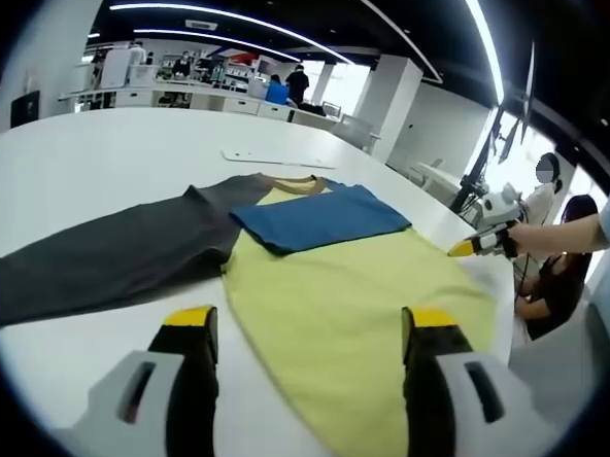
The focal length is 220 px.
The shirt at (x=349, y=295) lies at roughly 20.3 centimetres from the camera.
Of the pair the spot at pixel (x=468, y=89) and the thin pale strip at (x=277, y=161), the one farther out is the spot at pixel (x=468, y=89).
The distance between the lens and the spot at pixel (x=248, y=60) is 483.0 centimetres.
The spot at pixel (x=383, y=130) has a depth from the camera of 374.8 centimetres.
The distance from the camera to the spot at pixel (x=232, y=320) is 14.8 centimetres.
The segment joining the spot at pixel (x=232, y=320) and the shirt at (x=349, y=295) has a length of 11.3 centimetres.
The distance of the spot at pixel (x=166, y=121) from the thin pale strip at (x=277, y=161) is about 42.5 centimetres.
